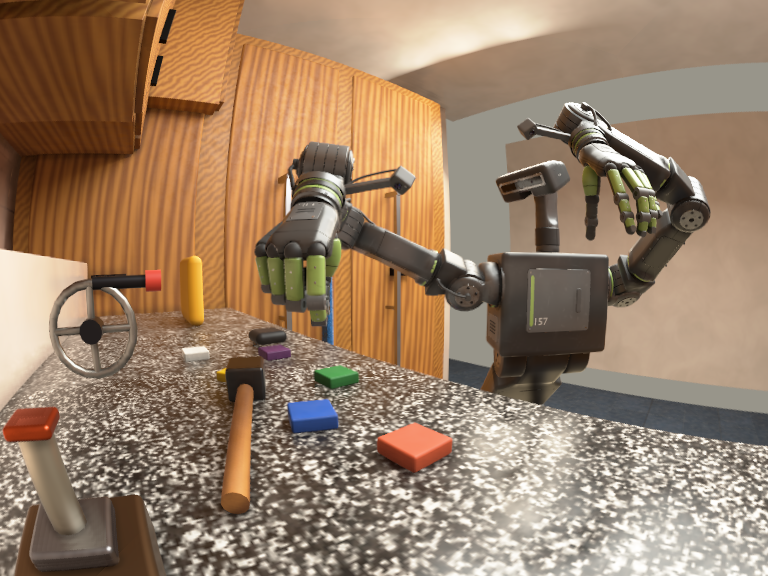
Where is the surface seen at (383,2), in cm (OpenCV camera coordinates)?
(-0.3, -162.9, 149.2)

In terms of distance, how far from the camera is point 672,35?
1211 millimetres

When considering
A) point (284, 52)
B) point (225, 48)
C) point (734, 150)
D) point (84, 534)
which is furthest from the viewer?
point (734, 150)

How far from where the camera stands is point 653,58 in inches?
60.10

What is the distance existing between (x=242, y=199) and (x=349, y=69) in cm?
110.4

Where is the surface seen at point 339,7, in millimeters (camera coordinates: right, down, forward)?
(-258, -1629, 1525)

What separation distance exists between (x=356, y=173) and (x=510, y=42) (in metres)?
1.418

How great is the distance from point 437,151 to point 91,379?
8.034ft

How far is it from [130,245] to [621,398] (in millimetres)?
3524

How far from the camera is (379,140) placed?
2.014 metres

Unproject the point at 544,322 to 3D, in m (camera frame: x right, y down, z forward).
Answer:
(0.365, 0.078, 0.722)

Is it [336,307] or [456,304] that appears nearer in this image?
[456,304]

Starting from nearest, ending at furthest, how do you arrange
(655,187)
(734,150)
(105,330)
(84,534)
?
(84,534)
(105,330)
(655,187)
(734,150)

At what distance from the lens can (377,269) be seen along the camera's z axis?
80.76 inches

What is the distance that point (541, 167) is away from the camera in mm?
667

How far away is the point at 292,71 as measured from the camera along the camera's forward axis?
1.594 m

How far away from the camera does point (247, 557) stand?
6.15 inches

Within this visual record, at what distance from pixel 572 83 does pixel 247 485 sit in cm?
315.3

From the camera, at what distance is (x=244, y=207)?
1.508 metres

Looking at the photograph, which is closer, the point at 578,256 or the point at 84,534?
the point at 84,534

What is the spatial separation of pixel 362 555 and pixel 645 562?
0.596 feet

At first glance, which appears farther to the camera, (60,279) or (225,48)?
(225,48)

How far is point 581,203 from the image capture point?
3.304 metres
